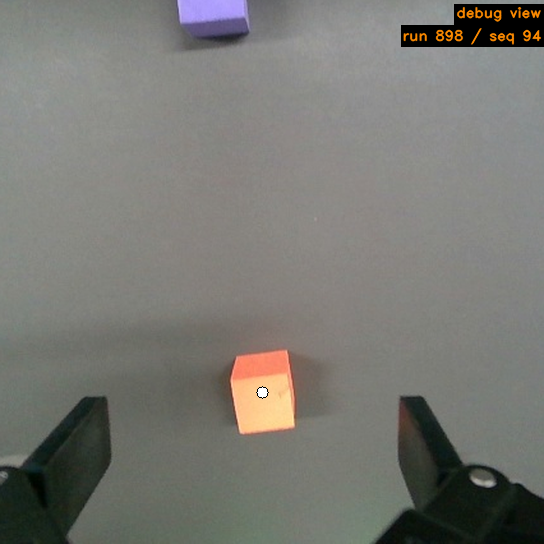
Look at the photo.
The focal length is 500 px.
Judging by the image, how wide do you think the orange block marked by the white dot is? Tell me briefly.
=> Maybe 6.6 centimeters.
